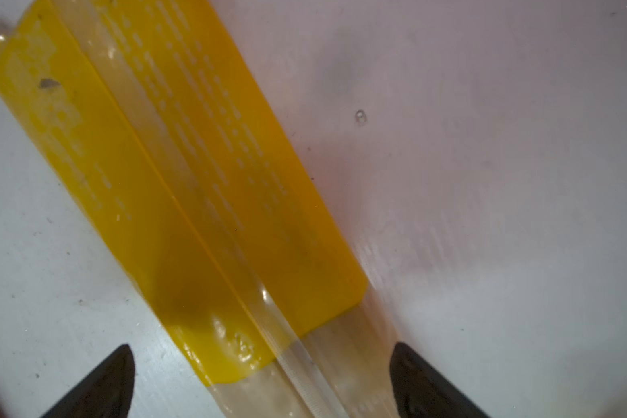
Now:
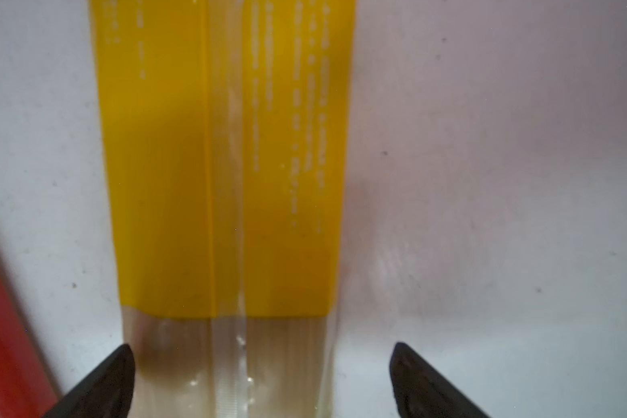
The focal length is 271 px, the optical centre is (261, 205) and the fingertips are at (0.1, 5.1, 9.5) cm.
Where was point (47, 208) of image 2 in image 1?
[8, 315]
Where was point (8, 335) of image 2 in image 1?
out of view
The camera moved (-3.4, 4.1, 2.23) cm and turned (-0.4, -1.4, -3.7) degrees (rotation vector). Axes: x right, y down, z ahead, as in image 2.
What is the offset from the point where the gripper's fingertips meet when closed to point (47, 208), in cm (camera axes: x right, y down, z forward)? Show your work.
Same point in image 1: (8, 315)
Lens distortion: small, but non-square pixels can throw off triangulation
Depth by eye ≈ 11.6 cm
Right of the camera = (x - centre x) × depth / focal length = (47 - 261) × 11.6 / 271 = -9.2 cm
Down from the camera = (y - centre y) × depth / focal length = (208 - 205) × 11.6 / 271 = 0.1 cm
Offset = (right, down, depth) - fingertips = (-9.2, 0.1, 11.6) - (0.1, 5.1, 9.5) = (-9.3, -5.0, 2.1) cm
Between the fingers? no
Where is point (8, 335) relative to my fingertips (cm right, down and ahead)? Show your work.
Same point in image 1: out of view, so can't triangulate
Depth by eye ≈ 12.1 cm
Right of the camera ≈ -11.3 cm
Down from the camera ≈ 5.4 cm
Offset = (right, down, depth) - fingertips = (-11.3, 5.4, 12.1) - (0.1, 5.1, 9.5) = (-11.4, 0.3, 2.6) cm
Between the fingers? no
